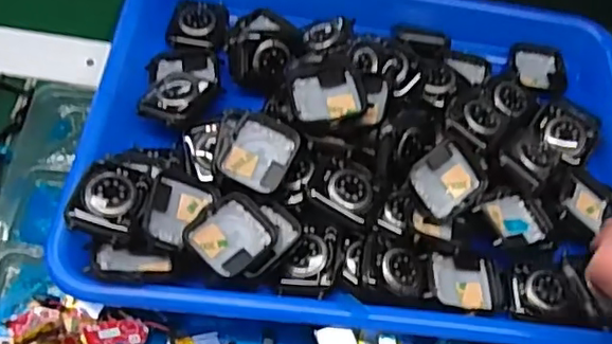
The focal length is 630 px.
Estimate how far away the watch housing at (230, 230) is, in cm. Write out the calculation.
Opposite edges: (203, 263), (261, 210)
Actual size ≈ 3.9 cm
Size in pixels = sqrt((261 - 203)^2 + (263 - 210)^2) = 79 px
Distance = focal length * actual size / size in pixels = 630 * 3.9 / 79 = 31.1 cm
